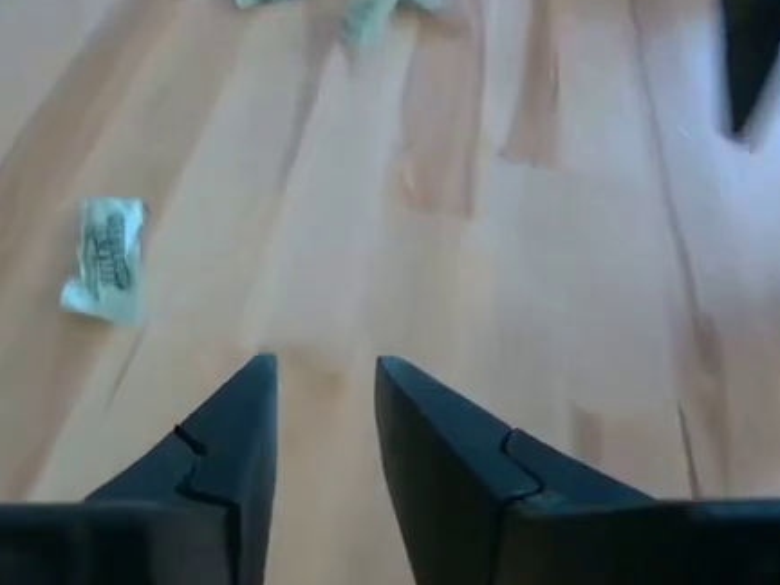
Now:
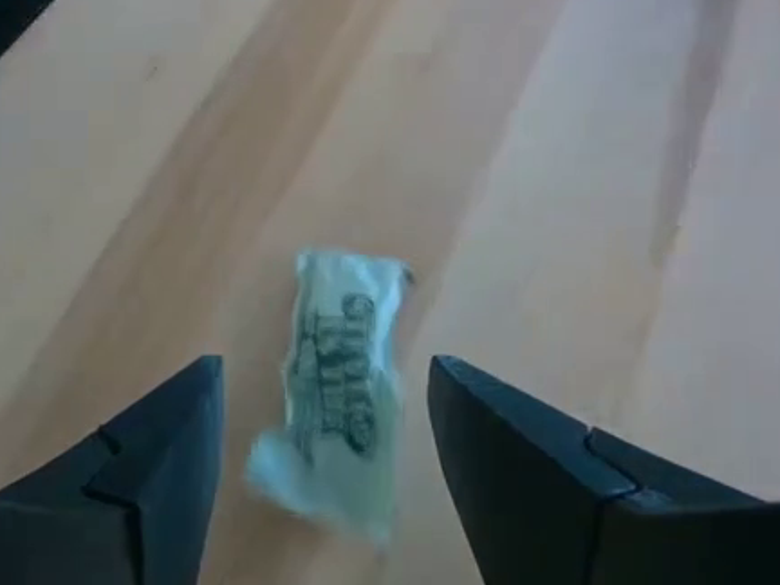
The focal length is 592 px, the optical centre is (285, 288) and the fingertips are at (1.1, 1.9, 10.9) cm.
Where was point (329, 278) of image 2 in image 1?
[100, 209]
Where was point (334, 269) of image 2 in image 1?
[103, 205]
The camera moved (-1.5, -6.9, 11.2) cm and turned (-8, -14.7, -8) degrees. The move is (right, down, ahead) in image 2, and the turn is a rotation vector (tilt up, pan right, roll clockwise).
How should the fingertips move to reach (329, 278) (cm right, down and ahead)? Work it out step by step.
Same point in image 1: (100, 209)
Lens distortion: small
With the camera's turn undone = (100, 209) rotated by (8, 14.7, 8) degrees = (272, 113)
Parallax in y = 113 - 278 = -165 px
Pixels from centre = 113 - 288 = -175 px
Depth = (focal length * move down - pixels from centre * move ahead) / parallax = (592 * (-6.9) - (-175) * 11.2) / (-165) = (-4084.8 - (-1960)) / (-165) = -2124.8 / (-165) = 12.9 cm
Right of the camera = (x - centre x) * depth / focal length = (329 - 285) * 12.9 / 592 = 1.0 cm
Down from the camera = (y - centre y) * depth / focal length = (278 - 288) * 12.9 / 592 = -0.2 cm
Offset = (right, down, depth) - fingertips = (1.0, -0.2, 12.9) - (1.1, 1.9, 10.9) = (-0.1, -2.1, 2.0) cm
Between the fingers? no
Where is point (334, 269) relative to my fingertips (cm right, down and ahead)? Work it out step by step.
Same point in image 1: (103, 205)
Lens distortion: small
With the camera's turn undone = (103, 205) rotated by (8, 14.7, 8) degrees = (276, 110)
Parallax in y = 110 - 269 = -159 px
Pixels from centre = 110 - 288 = -178 px
Depth = (focal length * move down - pixels from centre * move ahead) / parallax = (592 * (-6.9) - (-178) * 11.2) / (-159) = (-4084.8 - (-1993.6)) / (-159) = -2091.2 / (-159) = 13.2 cm
Right of the camera = (x - centre x) * depth / focal length = (334 - 285) * 13.2 / 592 = 1.1 cm
Down from the camera = (y - centre y) * depth / focal length = (269 - 288) * 13.2 / 592 = -0.4 cm
Offset = (right, down, depth) - fingertips = (1.1, -0.4, 13.2) - (1.1, 1.9, 10.9) = (0.0, -2.3, 2.3) cm
Between the fingers? no
